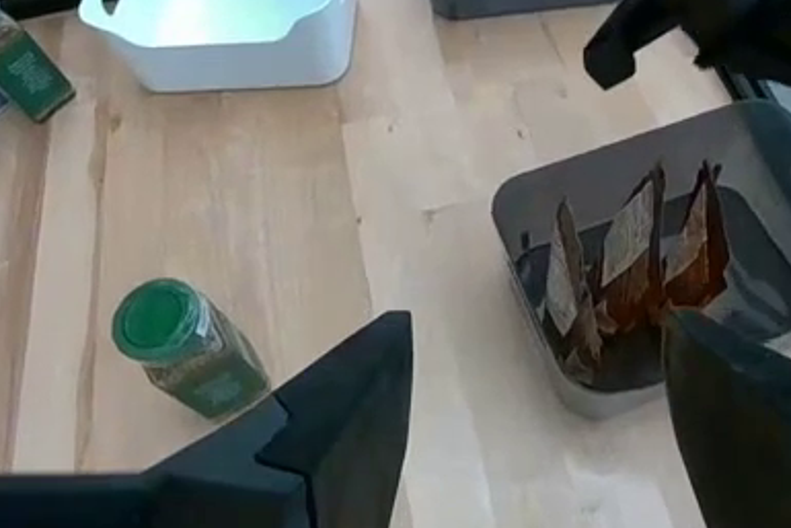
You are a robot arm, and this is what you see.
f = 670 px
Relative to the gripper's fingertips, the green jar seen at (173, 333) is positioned 0.158 m to the left, 0.112 m down and 0.192 m forward.
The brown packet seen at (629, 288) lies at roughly 0.348 m from the camera.
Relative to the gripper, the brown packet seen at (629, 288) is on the right.
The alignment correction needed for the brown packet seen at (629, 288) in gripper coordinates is 0.072 m to the right and 0.100 m down.
